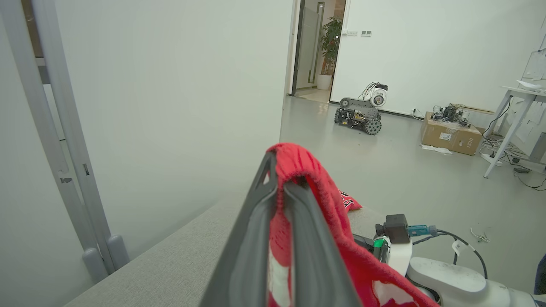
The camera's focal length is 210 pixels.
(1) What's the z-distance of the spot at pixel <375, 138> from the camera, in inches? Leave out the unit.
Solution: 111
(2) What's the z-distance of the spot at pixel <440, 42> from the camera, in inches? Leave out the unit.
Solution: 115
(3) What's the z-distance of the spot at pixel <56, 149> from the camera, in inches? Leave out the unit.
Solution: 18
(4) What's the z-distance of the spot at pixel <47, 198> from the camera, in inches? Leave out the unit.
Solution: 19
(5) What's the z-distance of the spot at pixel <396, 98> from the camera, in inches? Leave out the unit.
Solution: 135
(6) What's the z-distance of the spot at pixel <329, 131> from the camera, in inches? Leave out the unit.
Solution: 114
